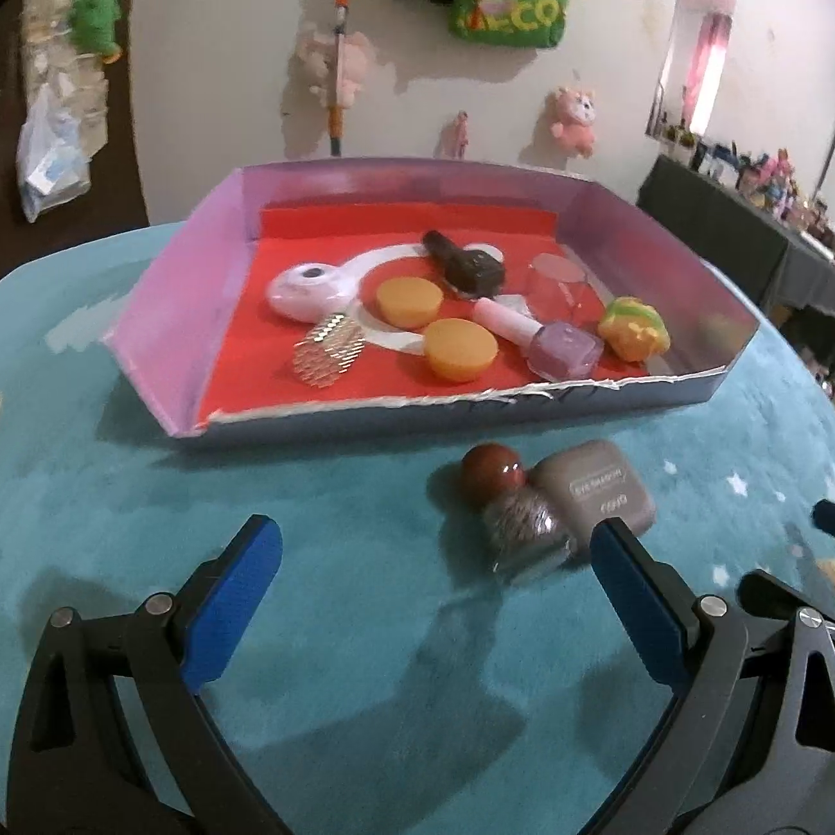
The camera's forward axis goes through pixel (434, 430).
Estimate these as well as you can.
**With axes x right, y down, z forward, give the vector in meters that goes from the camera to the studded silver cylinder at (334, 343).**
(-0.044, -0.030, 0.171)

